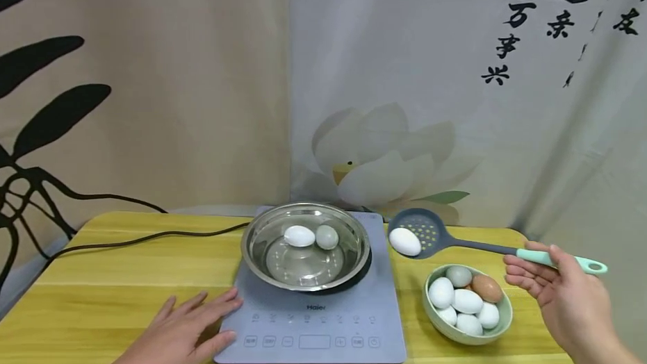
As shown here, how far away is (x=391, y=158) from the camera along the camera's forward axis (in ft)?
2.256

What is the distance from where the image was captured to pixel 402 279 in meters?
0.666

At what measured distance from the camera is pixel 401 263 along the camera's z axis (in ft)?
2.314

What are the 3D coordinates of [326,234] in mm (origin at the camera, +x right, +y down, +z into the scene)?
(7, 108, 638)

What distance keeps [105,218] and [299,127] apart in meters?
0.454

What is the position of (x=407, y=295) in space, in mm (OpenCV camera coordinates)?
(161, 241, 633)

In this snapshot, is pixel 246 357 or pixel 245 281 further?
pixel 245 281

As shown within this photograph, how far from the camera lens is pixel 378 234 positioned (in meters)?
0.676

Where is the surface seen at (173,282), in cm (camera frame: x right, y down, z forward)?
(-26.1, 19.6, 63.1)

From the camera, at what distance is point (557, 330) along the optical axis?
37.0cm

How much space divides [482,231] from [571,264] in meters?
0.451

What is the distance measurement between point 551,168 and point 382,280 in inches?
18.72

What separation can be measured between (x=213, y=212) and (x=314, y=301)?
13.08 inches

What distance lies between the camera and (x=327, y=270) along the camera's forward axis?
0.607 m

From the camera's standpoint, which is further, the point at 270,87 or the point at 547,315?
the point at 270,87

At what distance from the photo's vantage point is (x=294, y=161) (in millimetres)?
678

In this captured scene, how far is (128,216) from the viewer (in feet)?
2.449

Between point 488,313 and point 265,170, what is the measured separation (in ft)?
1.668

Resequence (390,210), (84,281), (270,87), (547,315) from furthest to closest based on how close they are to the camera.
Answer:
(390,210)
(84,281)
(270,87)
(547,315)

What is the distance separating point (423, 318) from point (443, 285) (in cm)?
8.5

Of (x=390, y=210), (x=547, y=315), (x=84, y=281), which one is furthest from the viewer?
(x=390, y=210)

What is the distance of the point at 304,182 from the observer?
717mm
